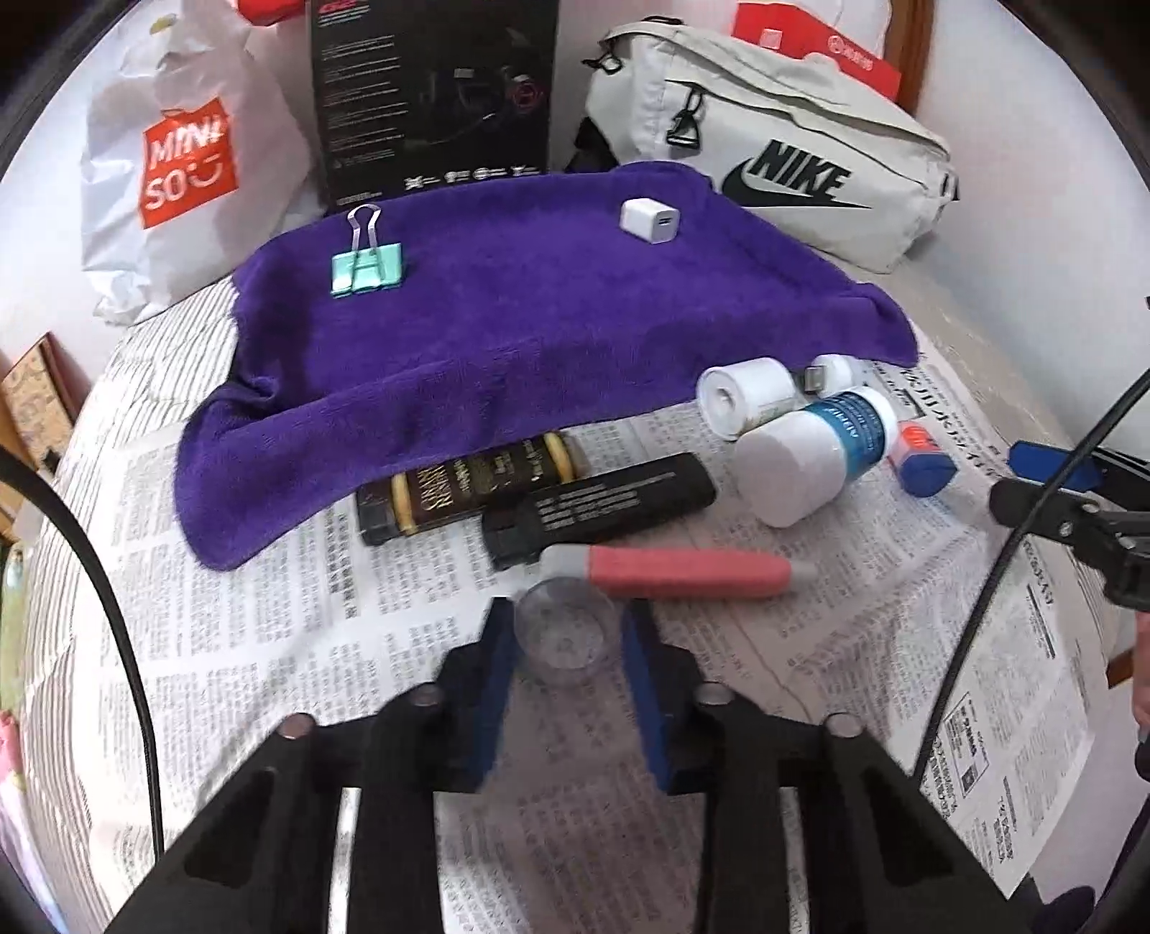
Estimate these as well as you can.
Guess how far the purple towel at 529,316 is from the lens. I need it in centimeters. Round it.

20

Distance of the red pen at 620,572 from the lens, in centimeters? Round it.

12

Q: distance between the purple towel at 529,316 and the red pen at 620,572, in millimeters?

141

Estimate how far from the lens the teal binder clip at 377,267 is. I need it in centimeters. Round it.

21

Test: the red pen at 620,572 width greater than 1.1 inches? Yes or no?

No.

